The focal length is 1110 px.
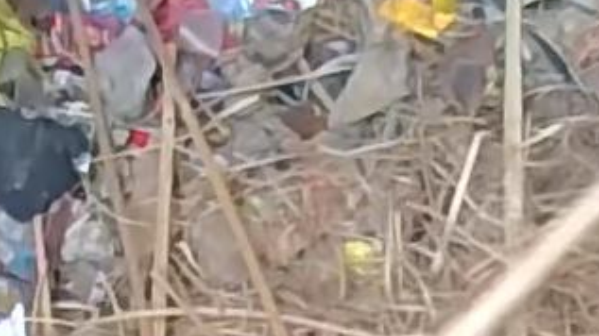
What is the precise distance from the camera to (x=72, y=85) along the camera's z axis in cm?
113.5

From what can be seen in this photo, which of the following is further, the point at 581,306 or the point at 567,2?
the point at 567,2

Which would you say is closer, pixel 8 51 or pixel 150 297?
pixel 150 297

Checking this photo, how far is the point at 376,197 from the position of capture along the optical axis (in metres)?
1.038

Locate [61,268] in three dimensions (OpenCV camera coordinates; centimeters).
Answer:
(-22.5, 9.5, 104.5)

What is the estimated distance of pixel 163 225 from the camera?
1.022 m

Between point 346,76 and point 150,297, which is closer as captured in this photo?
point 150,297

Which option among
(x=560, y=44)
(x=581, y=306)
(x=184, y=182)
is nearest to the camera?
(x=581, y=306)

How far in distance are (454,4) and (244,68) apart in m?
0.245

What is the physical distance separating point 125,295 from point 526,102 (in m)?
0.445

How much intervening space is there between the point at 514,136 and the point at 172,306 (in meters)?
0.374

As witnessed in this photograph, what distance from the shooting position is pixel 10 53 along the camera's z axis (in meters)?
1.104

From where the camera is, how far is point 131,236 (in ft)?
3.322

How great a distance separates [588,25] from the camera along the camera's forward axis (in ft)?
4.135

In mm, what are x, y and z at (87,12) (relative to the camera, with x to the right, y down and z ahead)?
(-234, -173, 1228)

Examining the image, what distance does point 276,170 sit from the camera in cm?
108.1

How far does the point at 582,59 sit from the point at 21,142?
609 mm

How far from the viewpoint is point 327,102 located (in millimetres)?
1141

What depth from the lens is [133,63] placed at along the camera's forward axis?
1134mm

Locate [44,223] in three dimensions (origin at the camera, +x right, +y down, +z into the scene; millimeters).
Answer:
(-240, 52, 1042)

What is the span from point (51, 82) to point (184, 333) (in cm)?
33.7

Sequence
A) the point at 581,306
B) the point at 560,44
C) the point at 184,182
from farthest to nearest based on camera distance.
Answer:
1. the point at 560,44
2. the point at 184,182
3. the point at 581,306

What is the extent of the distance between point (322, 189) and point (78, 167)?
24.2 cm
